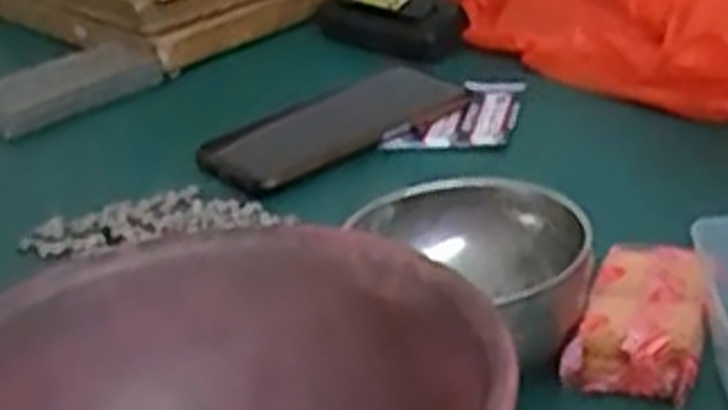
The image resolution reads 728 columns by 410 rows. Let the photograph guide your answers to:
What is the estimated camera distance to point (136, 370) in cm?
54.6

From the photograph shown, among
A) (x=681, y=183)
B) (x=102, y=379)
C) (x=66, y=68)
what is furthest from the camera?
(x=66, y=68)

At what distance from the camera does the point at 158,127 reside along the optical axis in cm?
89.9

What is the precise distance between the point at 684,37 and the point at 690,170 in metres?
0.083

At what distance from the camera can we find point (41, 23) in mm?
1010

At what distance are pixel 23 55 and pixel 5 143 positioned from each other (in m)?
0.130

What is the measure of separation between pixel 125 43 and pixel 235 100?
8.9 centimetres

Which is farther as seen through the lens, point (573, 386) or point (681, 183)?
point (681, 183)

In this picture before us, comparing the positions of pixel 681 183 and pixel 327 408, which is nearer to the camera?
pixel 327 408

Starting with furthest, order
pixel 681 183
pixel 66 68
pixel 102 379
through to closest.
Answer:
1. pixel 66 68
2. pixel 681 183
3. pixel 102 379

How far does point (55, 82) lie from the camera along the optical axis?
2.956ft

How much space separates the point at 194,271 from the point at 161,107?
36.6 centimetres

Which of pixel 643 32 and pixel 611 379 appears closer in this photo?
pixel 611 379

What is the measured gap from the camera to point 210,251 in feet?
1.833

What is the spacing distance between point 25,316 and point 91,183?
13.70 inches

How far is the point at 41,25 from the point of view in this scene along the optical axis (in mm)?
1013

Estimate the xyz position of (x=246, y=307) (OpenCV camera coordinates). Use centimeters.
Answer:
(-4.7, 4.2, 55.6)

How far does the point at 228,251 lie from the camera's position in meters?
0.559

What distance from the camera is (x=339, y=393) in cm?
54.4

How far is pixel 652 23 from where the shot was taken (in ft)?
2.696

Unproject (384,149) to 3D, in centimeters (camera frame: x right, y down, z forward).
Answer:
(1.2, -3.2, 79.3)

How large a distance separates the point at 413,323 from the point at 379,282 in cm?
2.5

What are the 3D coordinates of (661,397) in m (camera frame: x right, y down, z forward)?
(0.122, 0.079, 0.555)
